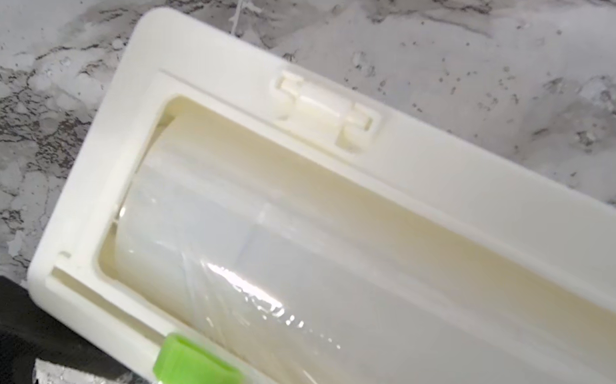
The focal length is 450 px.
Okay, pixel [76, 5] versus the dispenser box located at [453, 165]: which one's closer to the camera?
dispenser box located at [453, 165]
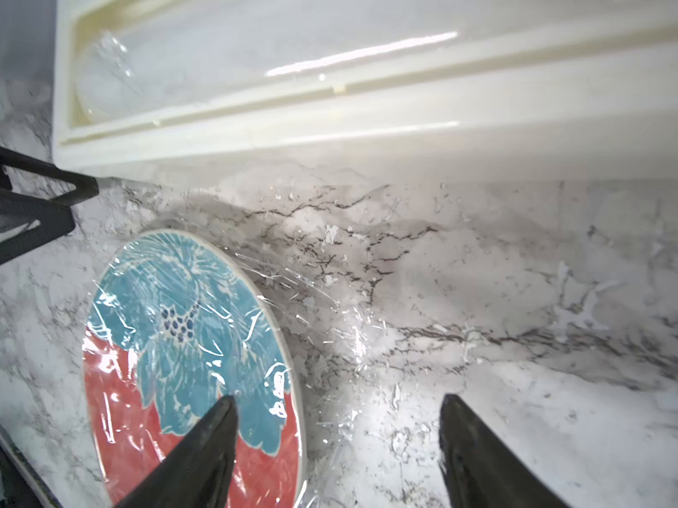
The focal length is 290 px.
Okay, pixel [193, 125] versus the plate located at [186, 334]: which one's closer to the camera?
pixel [193, 125]
